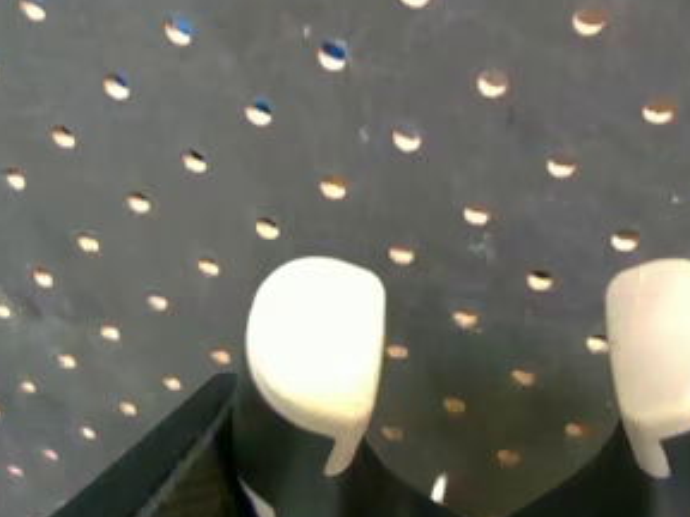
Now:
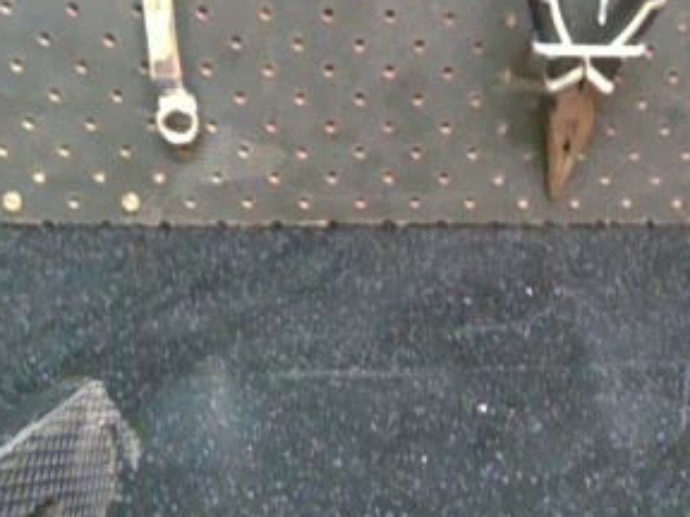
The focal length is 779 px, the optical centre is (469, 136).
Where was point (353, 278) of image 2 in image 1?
out of view
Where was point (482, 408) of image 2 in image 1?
out of view
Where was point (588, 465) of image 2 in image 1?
out of view
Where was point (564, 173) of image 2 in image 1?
out of view
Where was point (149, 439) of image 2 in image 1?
out of view
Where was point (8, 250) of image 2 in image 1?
out of view
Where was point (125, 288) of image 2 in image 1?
out of view
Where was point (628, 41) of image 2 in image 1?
out of view
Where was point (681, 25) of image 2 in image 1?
out of view
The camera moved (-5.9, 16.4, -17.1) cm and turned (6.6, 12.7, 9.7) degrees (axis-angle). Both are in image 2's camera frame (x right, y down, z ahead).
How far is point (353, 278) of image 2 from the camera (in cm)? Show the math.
Match in image 1: out of view, so can't triangulate
Depth by eye ~ 34.5 cm
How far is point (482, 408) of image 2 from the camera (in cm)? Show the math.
Match in image 1: out of view, so can't triangulate
Depth by eye ~ 28.7 cm
